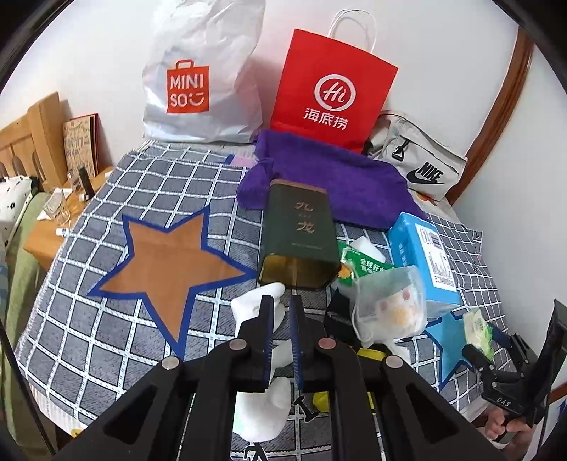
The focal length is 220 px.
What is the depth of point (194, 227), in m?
0.27
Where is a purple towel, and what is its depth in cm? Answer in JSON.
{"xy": [336, 181], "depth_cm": 41.5}
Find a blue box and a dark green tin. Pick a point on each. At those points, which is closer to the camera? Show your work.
Blue box: at (421, 248), depth ~ 27.1 cm
Dark green tin: at (301, 234), depth ~ 22.0 cm
Depths: 22.0 < 27.1
Closer to the camera: dark green tin
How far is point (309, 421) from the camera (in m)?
0.16
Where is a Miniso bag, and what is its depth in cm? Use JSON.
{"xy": [198, 78], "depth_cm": 25.9}
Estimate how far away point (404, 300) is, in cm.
21.8
